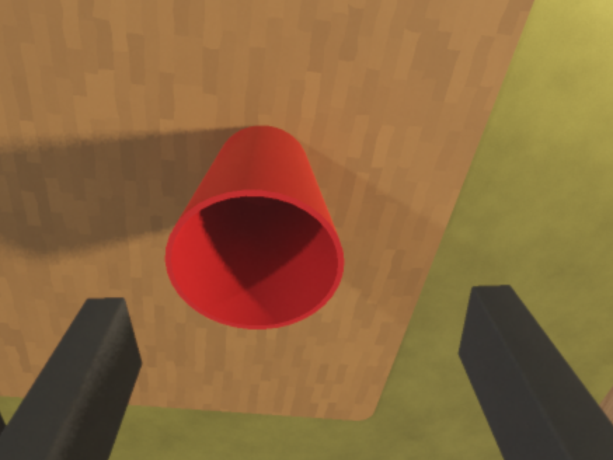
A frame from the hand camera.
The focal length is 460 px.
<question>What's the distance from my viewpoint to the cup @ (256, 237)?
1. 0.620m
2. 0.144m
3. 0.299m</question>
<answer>3</answer>
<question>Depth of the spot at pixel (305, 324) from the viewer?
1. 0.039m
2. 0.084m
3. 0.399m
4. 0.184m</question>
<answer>3</answer>
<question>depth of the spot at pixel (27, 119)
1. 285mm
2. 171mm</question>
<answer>1</answer>
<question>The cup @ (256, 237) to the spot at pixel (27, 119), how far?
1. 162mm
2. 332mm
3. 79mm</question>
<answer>1</answer>
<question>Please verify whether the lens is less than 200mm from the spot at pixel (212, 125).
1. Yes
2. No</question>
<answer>2</answer>
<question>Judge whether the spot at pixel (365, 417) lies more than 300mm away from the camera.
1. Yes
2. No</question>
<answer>1</answer>
